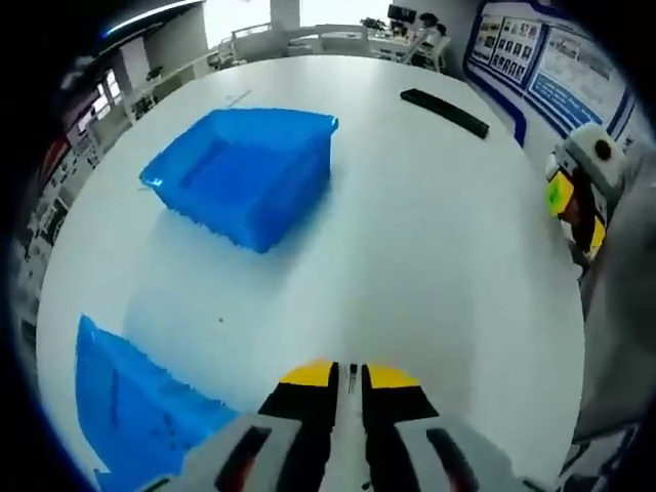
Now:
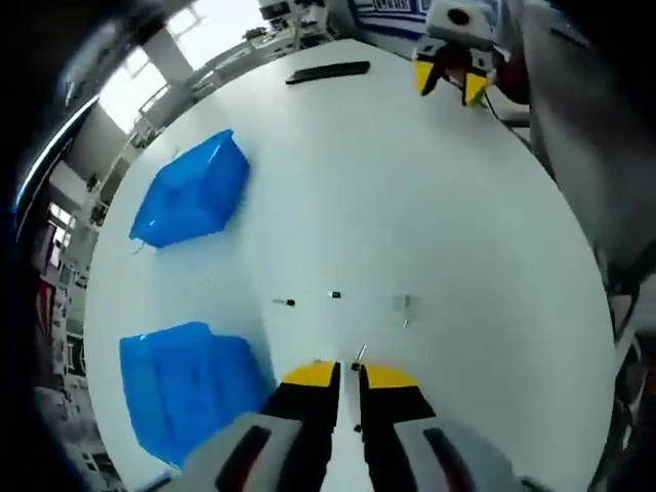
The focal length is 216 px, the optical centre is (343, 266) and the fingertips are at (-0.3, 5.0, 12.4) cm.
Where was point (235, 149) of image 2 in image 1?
[330, 146]
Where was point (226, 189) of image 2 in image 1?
[299, 190]
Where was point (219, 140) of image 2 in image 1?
[319, 124]
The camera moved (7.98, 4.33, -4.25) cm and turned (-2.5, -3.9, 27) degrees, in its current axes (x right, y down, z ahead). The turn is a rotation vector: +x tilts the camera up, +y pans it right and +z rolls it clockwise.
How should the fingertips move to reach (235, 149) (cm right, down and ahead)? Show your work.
Match in image 1: (330, 146)
Lens distortion: too large to triangulate
Depth ≈ 20.2 cm
Right of the camera ≈ -12.7 cm
Down from the camera ≈ -13.7 cm
Offset = (right, down, depth) - fingertips = (-12.7, -13.7, 20.2) - (-0.3, 5.0, 12.4) = (-12.4, -18.7, 7.8) cm
Is that point where the fingertips would close? no
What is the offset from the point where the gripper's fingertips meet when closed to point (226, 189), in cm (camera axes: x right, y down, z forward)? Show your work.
Match in image 1: (299, 190)
Lens distortion: too large to triangulate
Depth ≈ 19.4 cm
Right of the camera ≈ -12.5 cm
Down from the camera ≈ -8.2 cm
Offset = (right, down, depth) - fingertips = (-12.5, -8.2, 19.4) - (-0.3, 5.0, 12.4) = (-12.2, -13.2, 7.0) cm
Is that point where the fingertips would close? no
